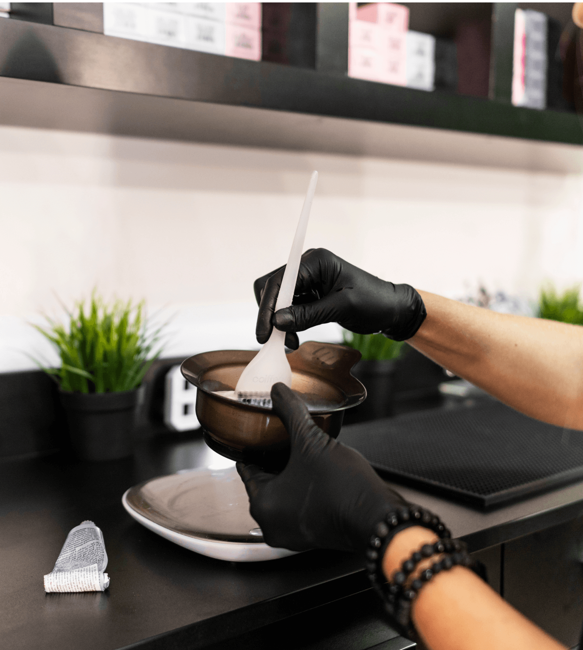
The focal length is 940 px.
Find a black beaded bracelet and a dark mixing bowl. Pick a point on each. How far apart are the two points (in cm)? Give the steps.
Black beaded bracelet: at (390, 532), depth ≈ 69.5 cm
Dark mixing bowl: at (260, 421), depth ≈ 73.7 cm
Gap in the image plane ≈ 12.4 cm
Depth gap = 73.7 - 69.5 = 4.2 cm
Straight-line distance = sqrt(gap in the image plane^2 + depth gap^2) = sqrt(12.4^2 + 4.2^2) = 13.1 cm
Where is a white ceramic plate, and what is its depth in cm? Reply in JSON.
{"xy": [202, 514], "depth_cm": 82.5}
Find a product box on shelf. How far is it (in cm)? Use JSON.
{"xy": [529, 60], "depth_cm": 140.2}
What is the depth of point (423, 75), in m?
1.31
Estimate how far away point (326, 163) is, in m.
1.34
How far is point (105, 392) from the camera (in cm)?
103.0
